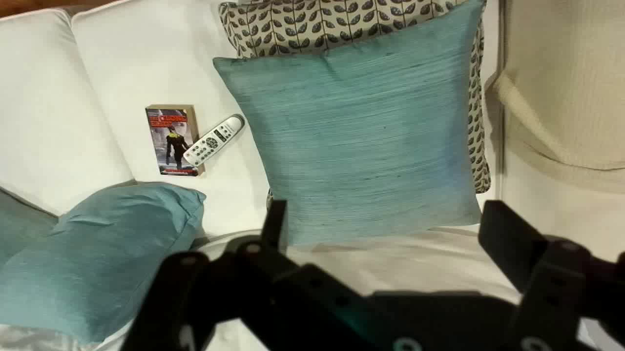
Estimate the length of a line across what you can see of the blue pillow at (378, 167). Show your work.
Actual size ≈ 31.5 cm
Endpoints: (350, 45), (394, 234)
Apparent size = √((394 − 350)² + (234 − 45)²) = 194 px
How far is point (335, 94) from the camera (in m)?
0.495
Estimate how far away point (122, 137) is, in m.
0.916
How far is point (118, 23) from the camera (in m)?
0.792
